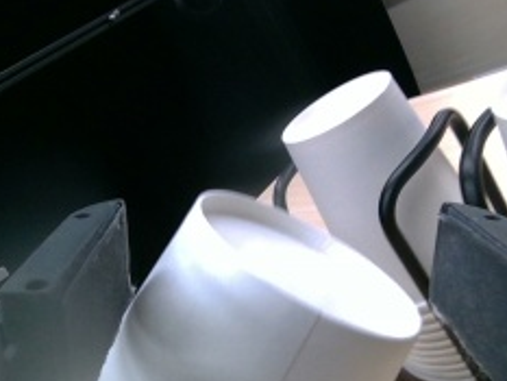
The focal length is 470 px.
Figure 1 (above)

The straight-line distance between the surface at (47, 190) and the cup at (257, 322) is 129.4 cm.
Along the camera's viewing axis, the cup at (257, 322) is 7.1 cm out.
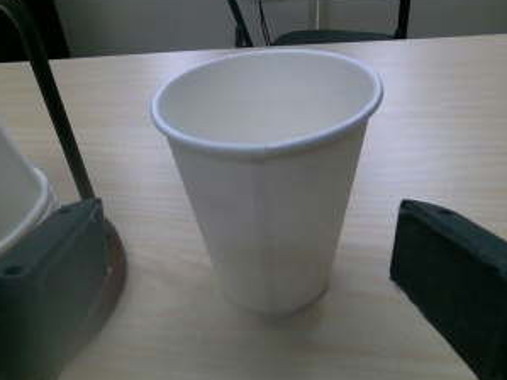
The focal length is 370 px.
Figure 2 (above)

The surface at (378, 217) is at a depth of 20.2 cm.
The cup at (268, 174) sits 10.2 cm from the camera.
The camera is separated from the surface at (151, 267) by 18.3 cm.
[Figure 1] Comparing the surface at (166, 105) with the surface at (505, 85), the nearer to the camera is the surface at (505, 85).
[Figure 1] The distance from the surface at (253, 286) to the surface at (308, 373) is 1.6 cm.
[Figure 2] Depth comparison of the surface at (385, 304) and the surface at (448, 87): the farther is the surface at (448, 87).
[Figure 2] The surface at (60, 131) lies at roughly 14.6 cm from the camera.
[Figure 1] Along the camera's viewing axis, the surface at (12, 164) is 119.0 cm out.
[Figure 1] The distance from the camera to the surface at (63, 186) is 126.7 cm.
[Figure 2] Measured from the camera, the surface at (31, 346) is 5.8 cm away.
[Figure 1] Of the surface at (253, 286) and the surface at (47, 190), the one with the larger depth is the surface at (47, 190).
